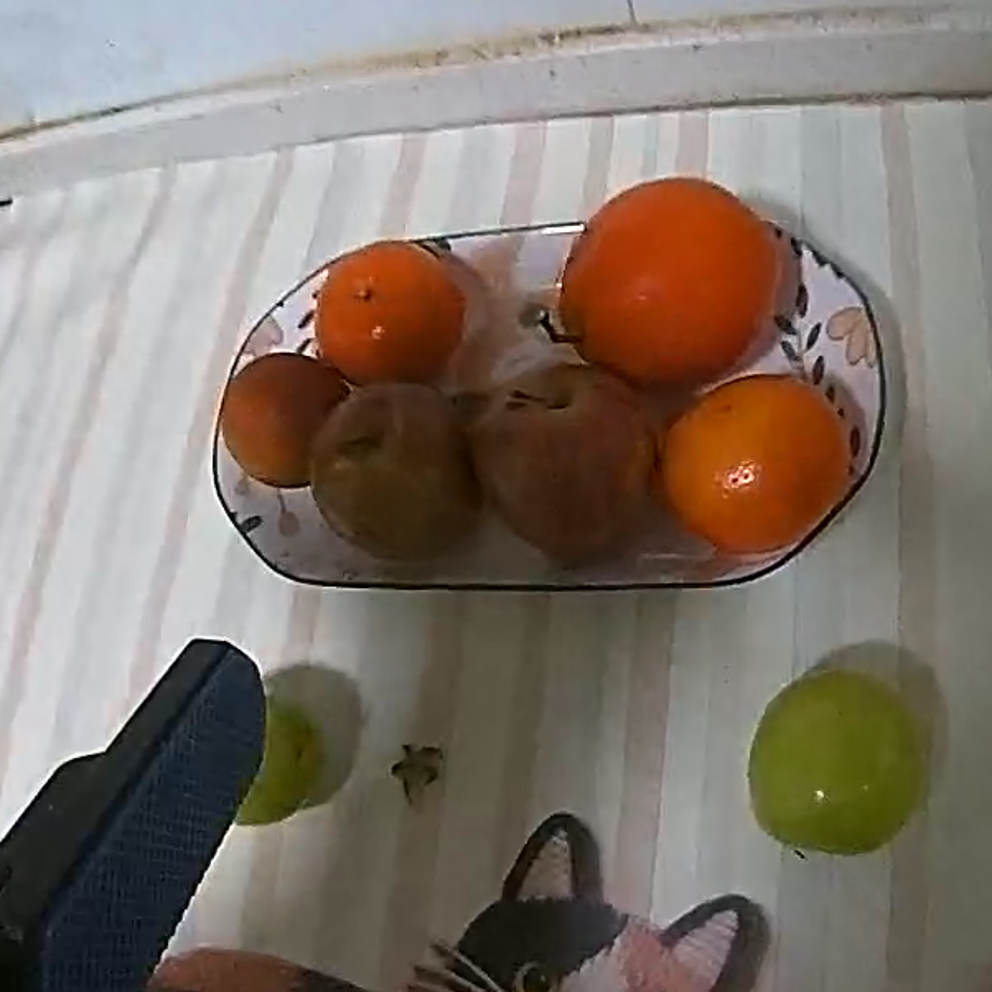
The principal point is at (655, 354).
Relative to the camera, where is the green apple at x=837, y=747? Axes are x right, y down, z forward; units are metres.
(0.057, 0.115, 0.291)
